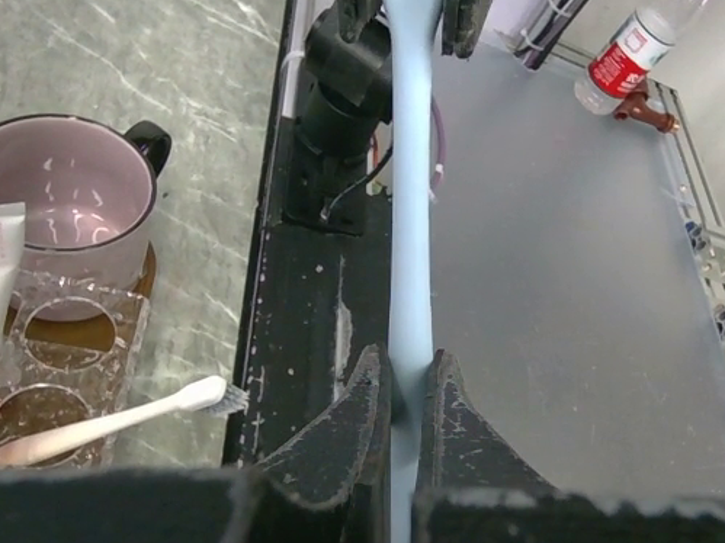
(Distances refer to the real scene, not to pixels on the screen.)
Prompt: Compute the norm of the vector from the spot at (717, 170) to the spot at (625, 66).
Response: 75.0 cm

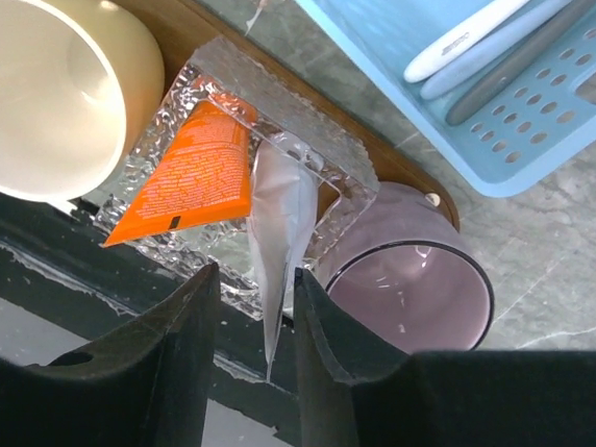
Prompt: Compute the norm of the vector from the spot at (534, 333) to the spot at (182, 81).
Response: 35.0 cm

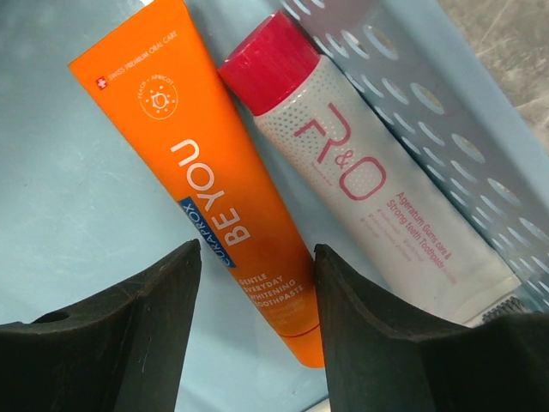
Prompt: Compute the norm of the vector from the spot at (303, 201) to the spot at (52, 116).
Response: 10.1 cm

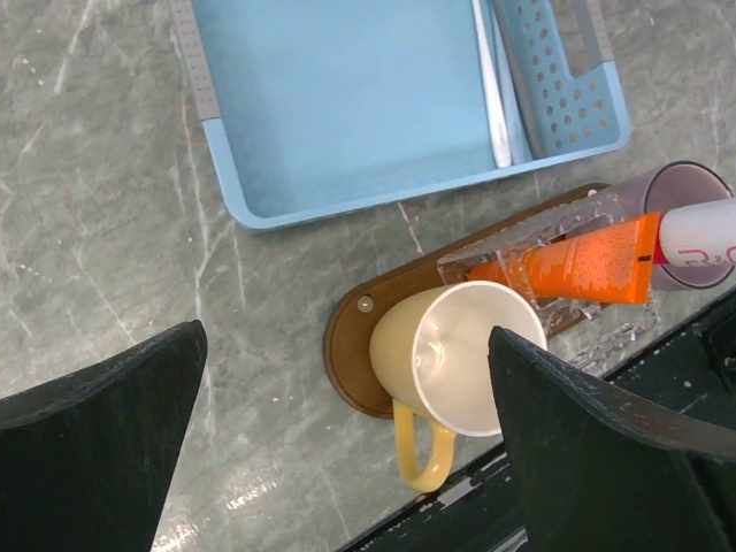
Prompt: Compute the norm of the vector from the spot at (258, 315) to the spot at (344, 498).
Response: 14.7 cm

